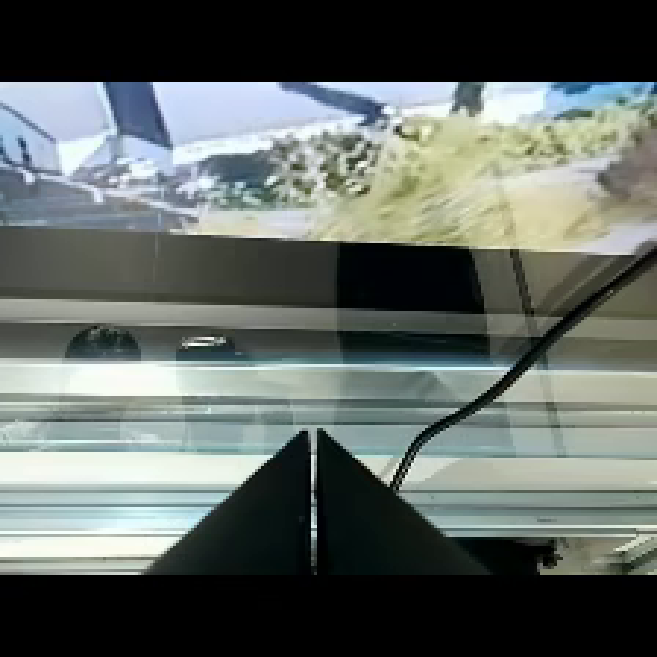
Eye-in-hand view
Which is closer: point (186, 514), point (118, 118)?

Point (118, 118)

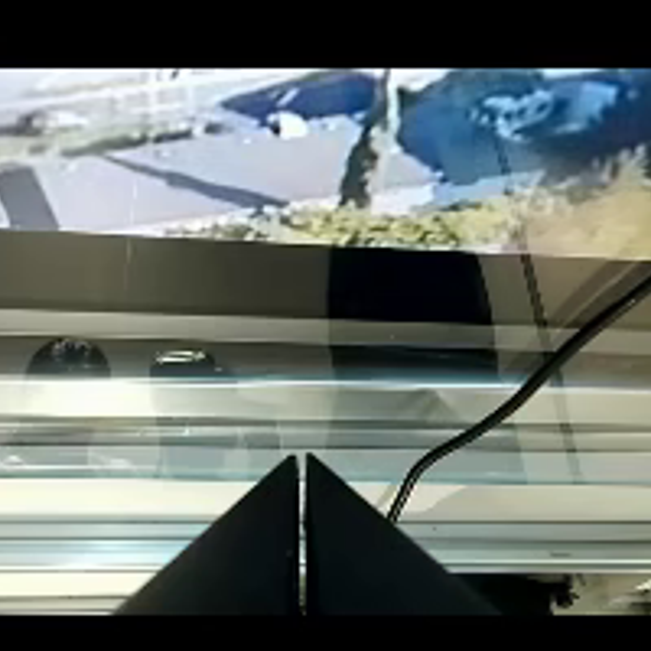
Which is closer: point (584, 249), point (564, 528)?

Point (584, 249)

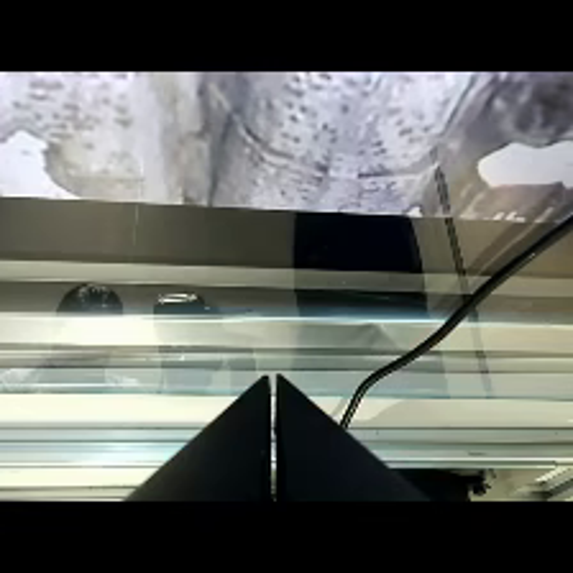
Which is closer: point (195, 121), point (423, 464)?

Point (195, 121)

